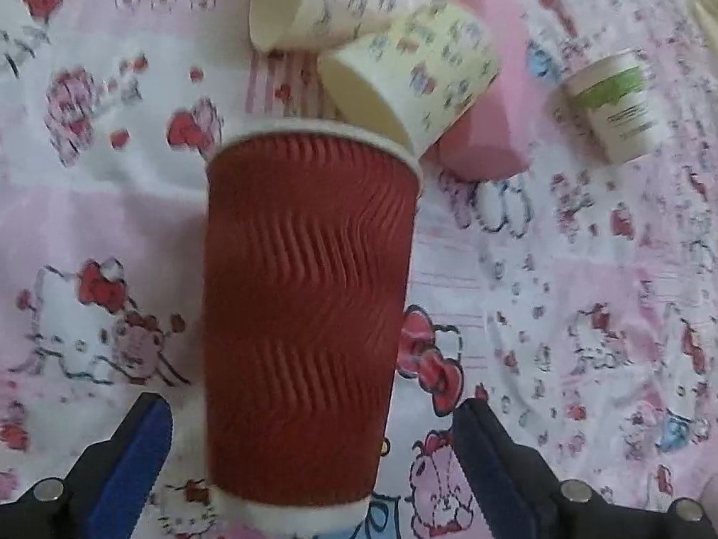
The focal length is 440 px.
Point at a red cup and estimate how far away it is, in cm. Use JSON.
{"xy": [309, 233], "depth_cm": 12.8}
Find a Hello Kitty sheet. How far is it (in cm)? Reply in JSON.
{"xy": [42, 60], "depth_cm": 17.0}
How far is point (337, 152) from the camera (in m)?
0.129
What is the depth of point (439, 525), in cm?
20.1
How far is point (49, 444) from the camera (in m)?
0.149
